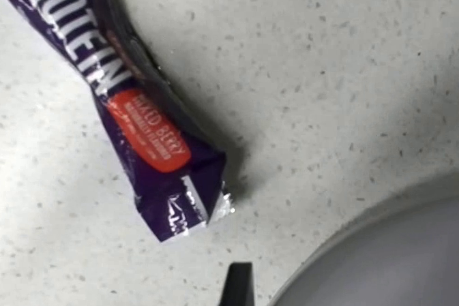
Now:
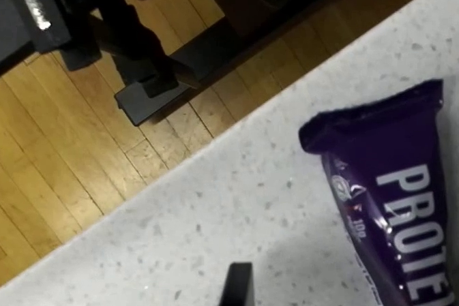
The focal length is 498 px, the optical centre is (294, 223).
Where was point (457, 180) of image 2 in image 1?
out of view
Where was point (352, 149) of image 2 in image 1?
out of view
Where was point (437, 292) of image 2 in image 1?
[90, 48]
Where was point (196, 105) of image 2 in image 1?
hidden
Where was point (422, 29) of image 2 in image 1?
out of view
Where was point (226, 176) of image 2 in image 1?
out of view
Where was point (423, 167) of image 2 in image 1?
out of view
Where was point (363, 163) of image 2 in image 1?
out of view
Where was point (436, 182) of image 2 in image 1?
out of view
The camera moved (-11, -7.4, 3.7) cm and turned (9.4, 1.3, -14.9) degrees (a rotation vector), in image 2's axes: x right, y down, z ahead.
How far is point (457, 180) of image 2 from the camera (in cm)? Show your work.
Same point in image 1: out of view, so can't triangulate
Estimated depth ≈ 18.2 cm
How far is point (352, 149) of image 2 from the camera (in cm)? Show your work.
Same point in image 1: out of view, so can't triangulate
Estimated depth ≈ 16.0 cm
